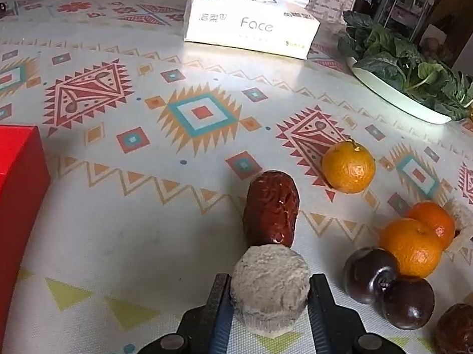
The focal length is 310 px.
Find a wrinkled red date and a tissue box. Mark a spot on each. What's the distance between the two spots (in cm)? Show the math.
Wrinkled red date: pixel (273, 201), depth ≈ 14.1 cm
Tissue box: pixel (217, 17), depth ≈ 26.3 cm
Gap across the image ≈ 19.1 cm
Depth gap = 26.3 − 14.1 = 12.2 cm
Distance = √(gap across the image² + depth gap²) = √(19.1² + 12.2²) = 22.7 cm
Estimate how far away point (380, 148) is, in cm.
25.3
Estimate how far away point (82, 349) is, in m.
0.095
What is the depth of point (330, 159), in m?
0.185
